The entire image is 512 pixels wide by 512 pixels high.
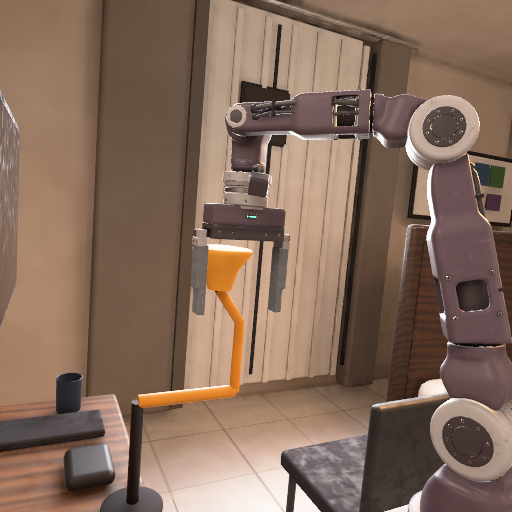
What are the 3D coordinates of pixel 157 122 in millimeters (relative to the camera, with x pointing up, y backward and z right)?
(752, -2418, -555)

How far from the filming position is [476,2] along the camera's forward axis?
250.3 cm

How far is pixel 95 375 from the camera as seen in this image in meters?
2.455

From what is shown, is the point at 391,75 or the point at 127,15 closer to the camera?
the point at 127,15

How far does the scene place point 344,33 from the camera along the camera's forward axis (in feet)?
10.087

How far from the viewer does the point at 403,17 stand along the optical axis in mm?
2761

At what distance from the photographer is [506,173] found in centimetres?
378.5

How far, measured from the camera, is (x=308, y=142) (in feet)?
9.530

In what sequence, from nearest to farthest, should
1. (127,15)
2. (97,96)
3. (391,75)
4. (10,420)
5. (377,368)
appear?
(10,420) < (127,15) < (97,96) < (391,75) < (377,368)

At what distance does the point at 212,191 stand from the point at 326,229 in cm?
88.8

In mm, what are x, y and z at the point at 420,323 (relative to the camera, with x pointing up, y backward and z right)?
(-378, -2406, 922)

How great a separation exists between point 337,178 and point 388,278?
1031 mm

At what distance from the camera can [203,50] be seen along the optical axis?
2.446 metres

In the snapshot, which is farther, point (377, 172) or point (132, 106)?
point (377, 172)

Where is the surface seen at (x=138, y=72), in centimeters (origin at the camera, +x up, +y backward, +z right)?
(100.0, -234.1, -64.0)

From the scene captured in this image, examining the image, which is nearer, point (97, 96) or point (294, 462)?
point (294, 462)

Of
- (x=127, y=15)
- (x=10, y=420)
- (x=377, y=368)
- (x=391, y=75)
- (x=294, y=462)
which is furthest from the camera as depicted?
(x=377, y=368)

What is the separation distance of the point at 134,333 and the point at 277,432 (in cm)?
106.2

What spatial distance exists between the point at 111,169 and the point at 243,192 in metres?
1.960

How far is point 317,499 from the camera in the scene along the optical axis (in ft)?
4.372

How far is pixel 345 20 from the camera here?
2.870 metres

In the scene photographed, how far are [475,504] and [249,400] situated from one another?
2734 mm

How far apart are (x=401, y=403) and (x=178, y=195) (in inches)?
70.04
